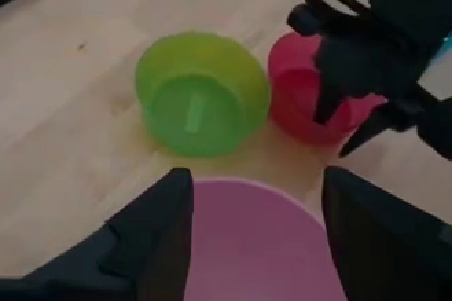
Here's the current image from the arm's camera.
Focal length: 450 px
**wrist camera: gripper needs up or down to point at the pink bowl near (264, 300)? Format: JSON**
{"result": "down"}

**From fingertips to the red bowl near (294, 80), what's the distance, in inches? Format: JSON**
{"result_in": 14.2}

**In which lateral direction, left or right, does the lime green bowl near (199, 77) sit relative to the gripper? Format: JSON**
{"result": "left"}

**Please estimate how far the pink bowl near (264, 300) lies ahead of the gripper tips along its pointing axis. I need it in inches. Format: JSON**
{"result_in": 5.9}

**What's the sideways correction so the jaws line up with the pink bowl near (264, 300), in inches? Format: JSON Use signs: + is right.**
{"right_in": 0.8}

**Along the direction of approach, how far does the lime green bowl near (199, 77) lie ahead of the tips, in inches? Format: JSON**
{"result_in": 13.0}

